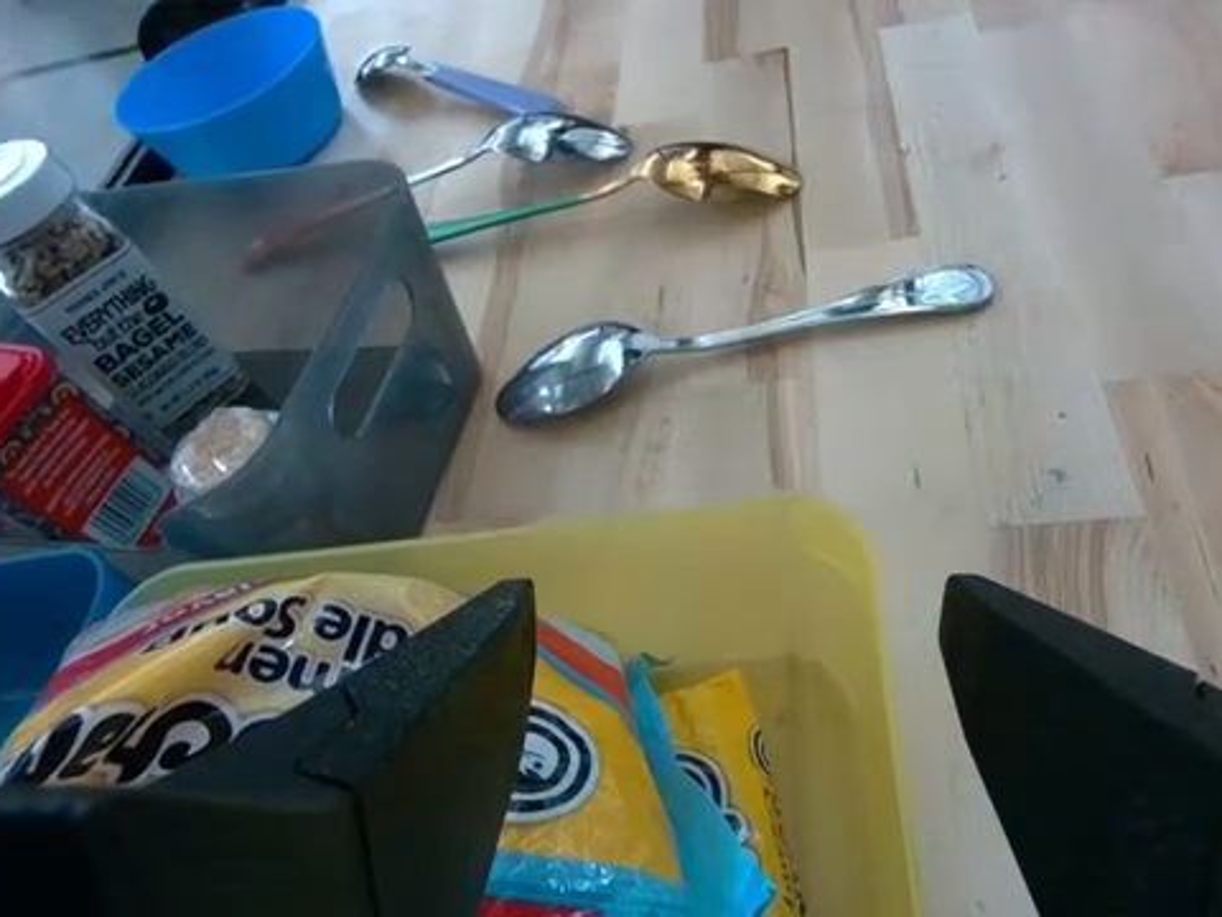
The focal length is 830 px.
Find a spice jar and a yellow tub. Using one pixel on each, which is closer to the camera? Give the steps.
Spice jar: pixel (1, 207), depth ~ 23.7 cm
Yellow tub: pixel (729, 584), depth ~ 20.0 cm
Depths: 20.0 < 23.7
Answer: yellow tub
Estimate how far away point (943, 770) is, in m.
0.197
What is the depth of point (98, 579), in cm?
21.8
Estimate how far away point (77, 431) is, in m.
0.255
